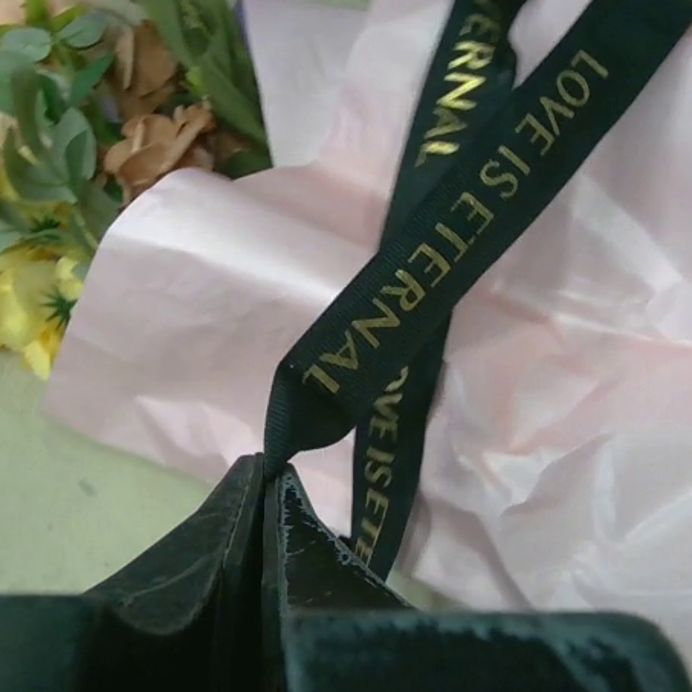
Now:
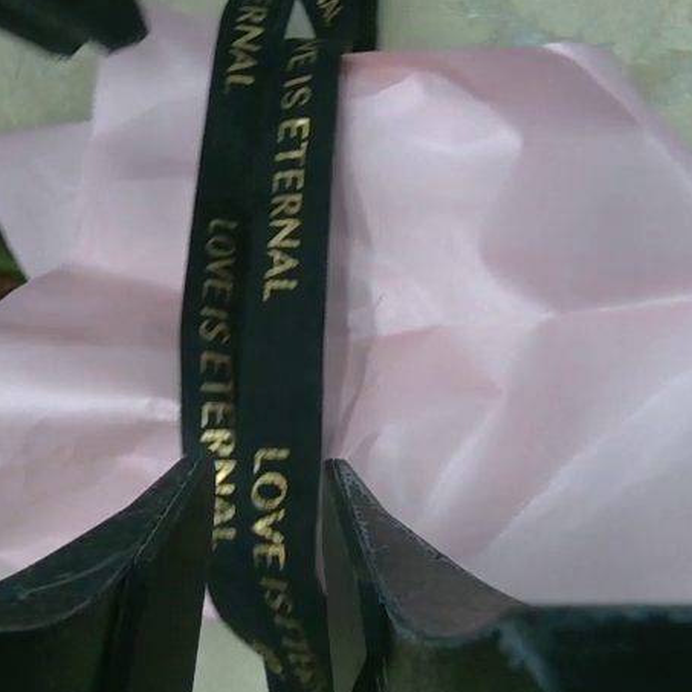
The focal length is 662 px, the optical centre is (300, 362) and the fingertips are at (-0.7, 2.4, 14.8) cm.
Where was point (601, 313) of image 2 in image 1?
out of view
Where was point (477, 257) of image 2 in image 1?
out of view
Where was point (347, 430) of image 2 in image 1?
[569, 419]
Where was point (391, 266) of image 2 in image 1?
[674, 264]
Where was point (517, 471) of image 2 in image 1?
out of view
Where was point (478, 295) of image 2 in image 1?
out of view
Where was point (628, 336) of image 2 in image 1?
out of view
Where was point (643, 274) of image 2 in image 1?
out of view
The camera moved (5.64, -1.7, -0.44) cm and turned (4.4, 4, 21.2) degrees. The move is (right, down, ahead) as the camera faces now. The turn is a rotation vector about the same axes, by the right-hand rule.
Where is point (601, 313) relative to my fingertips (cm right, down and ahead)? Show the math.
Match in image 1: out of view, so can't triangulate
Depth: about 18.5 cm
Right of the camera = (x - centre x) * depth / focal length = (601 - 300) * 18.5 / 662 = 8.4 cm
Down from the camera = (y - centre y) * depth / focal length = (313 - 362) * 18.5 / 662 = -1.4 cm
Offset = (right, down, depth) - fingertips = (8.4, -1.4, 18.5) - (-0.7, 2.4, 14.8) = (9.1, -3.8, 3.7) cm
Would the fingertips close on that exact spot? no
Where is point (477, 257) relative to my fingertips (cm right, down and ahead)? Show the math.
Match in image 1: out of view, so can't triangulate
Depth: about 20.3 cm
Right of the camera = (x - centre x) * depth / focal length = (477 - 300) * 20.3 / 662 = 5.4 cm
Down from the camera = (y - centre y) * depth / focal length = (257 - 362) * 20.3 / 662 = -3.2 cm
Offset = (right, down, depth) - fingertips = (5.4, -3.2, 20.3) - (-0.7, 2.4, 14.8) = (6.1, -5.6, 5.5) cm
Would the fingertips close on that exact spot? no
